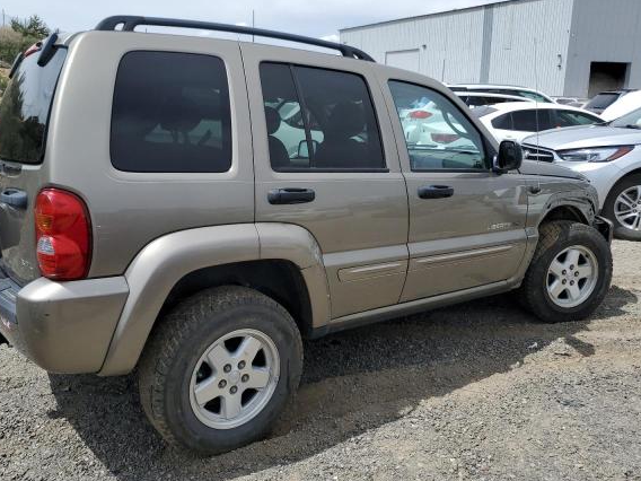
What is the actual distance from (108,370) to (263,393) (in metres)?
0.75

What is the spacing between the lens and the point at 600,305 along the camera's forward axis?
4995 mm

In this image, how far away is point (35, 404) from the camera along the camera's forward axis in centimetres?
317

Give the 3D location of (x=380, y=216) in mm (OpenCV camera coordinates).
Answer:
(322, -130, 3207)

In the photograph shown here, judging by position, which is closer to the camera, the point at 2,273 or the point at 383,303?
the point at 2,273

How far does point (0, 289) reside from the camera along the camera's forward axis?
2683 millimetres

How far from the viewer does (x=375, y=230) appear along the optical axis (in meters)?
3.20

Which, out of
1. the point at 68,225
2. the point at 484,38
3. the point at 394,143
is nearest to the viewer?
the point at 68,225

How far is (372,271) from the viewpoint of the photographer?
10.6 feet

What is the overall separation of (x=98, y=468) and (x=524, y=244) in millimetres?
2935

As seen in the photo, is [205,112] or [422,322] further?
[422,322]

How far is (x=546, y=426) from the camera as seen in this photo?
3.09m

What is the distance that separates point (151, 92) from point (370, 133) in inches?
49.4

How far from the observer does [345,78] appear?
10.8ft

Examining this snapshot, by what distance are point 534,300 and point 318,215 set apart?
2.23 meters

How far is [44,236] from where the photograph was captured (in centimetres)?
234

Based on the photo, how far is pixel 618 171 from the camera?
22.4 feet

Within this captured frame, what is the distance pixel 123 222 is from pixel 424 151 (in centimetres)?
190

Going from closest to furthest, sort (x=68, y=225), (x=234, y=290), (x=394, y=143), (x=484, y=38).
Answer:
(x=68, y=225), (x=234, y=290), (x=394, y=143), (x=484, y=38)

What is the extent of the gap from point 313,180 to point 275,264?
457 mm

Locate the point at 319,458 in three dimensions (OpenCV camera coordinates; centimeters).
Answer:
(0, 101, 278)

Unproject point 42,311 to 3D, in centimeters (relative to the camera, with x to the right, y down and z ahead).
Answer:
(-107, 27, 230)

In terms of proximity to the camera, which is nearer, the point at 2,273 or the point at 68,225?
the point at 68,225
